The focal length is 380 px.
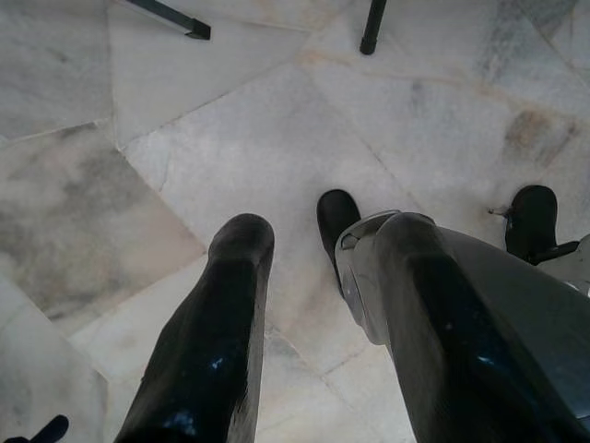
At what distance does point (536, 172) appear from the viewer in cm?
59.9

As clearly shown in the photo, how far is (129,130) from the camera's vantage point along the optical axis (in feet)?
1.960

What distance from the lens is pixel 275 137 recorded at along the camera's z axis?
59.8cm

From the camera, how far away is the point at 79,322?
63.4 centimetres

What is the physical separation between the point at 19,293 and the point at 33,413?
8.62 inches

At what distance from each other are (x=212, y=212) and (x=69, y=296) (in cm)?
28.6

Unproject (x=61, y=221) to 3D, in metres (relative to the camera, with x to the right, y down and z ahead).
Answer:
(-0.398, 0.001, 0.616)

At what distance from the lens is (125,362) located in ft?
2.100

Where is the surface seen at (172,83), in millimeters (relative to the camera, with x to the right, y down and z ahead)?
(-202, -217, 587)

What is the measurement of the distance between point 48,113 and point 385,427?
77.1cm

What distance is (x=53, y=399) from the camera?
2.150 ft

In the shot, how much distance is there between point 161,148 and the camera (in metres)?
0.601

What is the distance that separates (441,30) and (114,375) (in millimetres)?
779

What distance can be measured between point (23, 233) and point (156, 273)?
0.766 feet

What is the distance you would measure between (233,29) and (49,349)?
24.34 inches

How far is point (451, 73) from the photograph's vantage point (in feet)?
1.912

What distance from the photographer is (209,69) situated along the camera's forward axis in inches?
22.97

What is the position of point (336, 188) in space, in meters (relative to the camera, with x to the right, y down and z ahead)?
(0.058, -0.052, 0.607)
